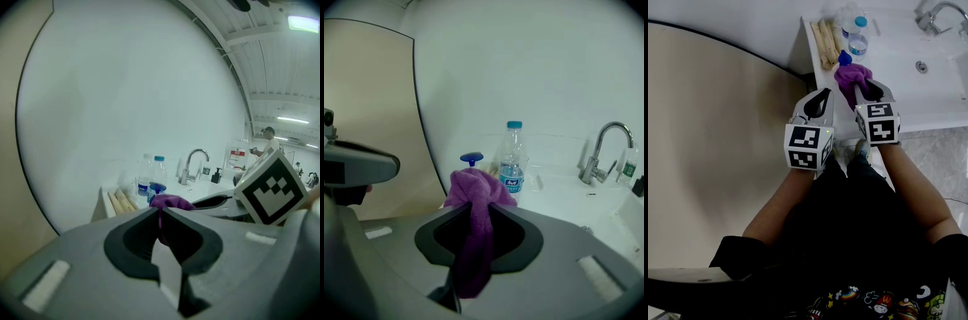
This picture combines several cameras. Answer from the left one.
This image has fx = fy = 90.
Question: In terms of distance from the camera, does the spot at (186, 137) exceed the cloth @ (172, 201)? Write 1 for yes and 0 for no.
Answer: 1

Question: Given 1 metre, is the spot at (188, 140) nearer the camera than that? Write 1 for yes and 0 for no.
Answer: 1

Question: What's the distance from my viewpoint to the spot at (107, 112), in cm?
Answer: About 35.2 centimetres

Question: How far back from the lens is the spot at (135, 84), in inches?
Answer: About 15.3 inches

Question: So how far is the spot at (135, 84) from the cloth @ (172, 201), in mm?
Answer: About 524 millimetres

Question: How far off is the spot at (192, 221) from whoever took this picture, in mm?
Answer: About 69 millimetres

